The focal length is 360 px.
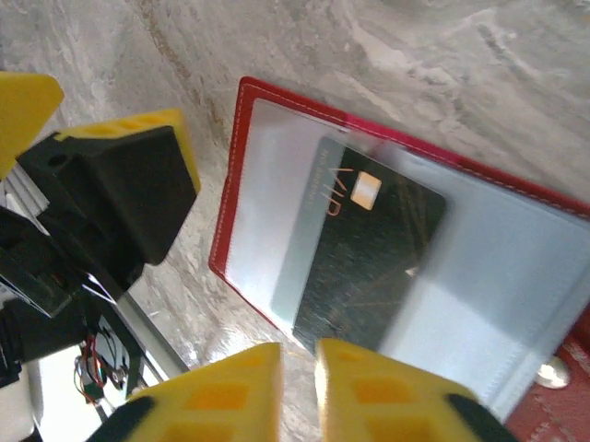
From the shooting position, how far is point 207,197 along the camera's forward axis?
20.2 cm

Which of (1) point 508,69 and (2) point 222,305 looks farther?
(2) point 222,305

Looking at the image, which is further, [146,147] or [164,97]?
[164,97]

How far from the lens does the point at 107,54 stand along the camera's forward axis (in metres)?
0.250

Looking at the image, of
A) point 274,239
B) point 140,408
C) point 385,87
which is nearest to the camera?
point 140,408

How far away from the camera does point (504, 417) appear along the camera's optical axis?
0.113 metres

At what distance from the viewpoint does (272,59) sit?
153mm

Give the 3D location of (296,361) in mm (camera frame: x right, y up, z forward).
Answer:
(0, -70, 179)

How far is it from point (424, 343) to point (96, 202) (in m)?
0.123

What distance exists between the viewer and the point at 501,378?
110mm

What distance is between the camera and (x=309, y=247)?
156 millimetres

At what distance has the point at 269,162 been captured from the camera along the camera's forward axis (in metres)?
0.165

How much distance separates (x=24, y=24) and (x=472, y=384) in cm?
46.8

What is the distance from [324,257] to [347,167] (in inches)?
1.55

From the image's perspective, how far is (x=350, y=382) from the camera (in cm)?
7.0

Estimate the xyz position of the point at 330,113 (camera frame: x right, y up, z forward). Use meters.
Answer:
(0.013, 0.042, 0.139)

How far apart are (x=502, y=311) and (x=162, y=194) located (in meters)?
0.127

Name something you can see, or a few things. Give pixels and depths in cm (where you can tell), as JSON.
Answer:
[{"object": "wallet", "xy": [226, 212], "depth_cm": 19.3}, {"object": "clear sleeve", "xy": [516, 276]}]
